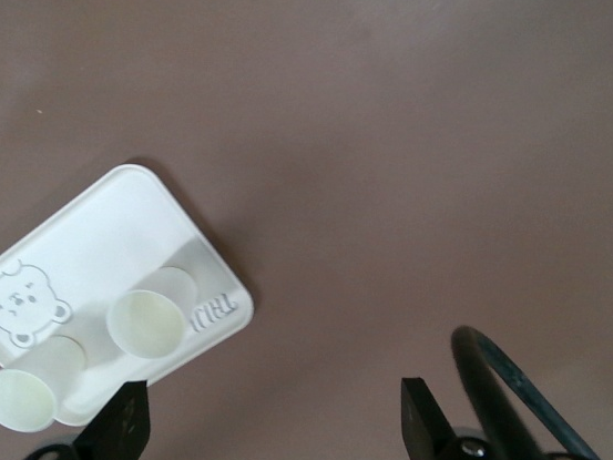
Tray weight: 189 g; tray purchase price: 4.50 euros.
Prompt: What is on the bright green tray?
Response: The tray is white rather than bright green, and it has two cups on it.

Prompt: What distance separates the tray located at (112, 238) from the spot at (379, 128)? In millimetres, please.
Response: Approximately 307 millimetres.

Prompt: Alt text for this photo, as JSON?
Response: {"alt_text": "Two white cups on a white tray with a cartoon bear drawing, on a brown surface, with black gripper parts at the bottom edge"}

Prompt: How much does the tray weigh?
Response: The tray weighs 189 g.

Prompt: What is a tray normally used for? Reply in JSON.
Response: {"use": "carrying or serving items such as food and drinks"}

